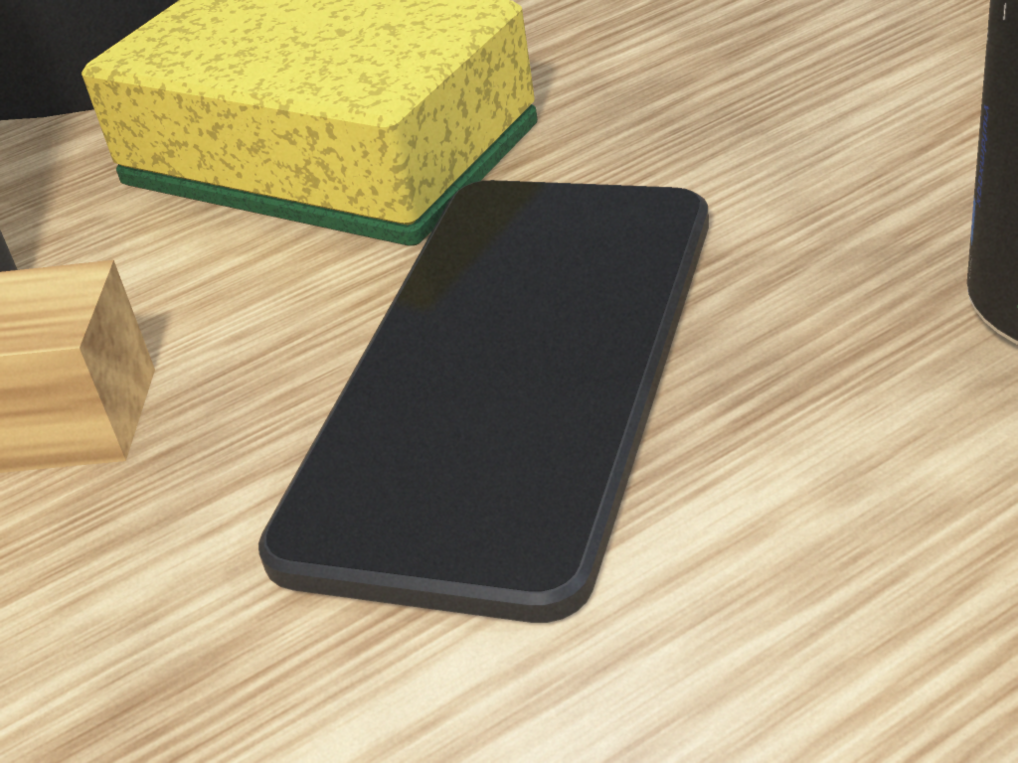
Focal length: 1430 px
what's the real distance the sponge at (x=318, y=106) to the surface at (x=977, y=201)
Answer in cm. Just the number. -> 16.1
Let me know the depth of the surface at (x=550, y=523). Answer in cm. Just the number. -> 27.9
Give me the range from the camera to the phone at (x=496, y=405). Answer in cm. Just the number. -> 30.8
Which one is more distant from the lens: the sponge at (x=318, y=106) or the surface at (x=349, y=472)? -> sponge at (x=318, y=106)
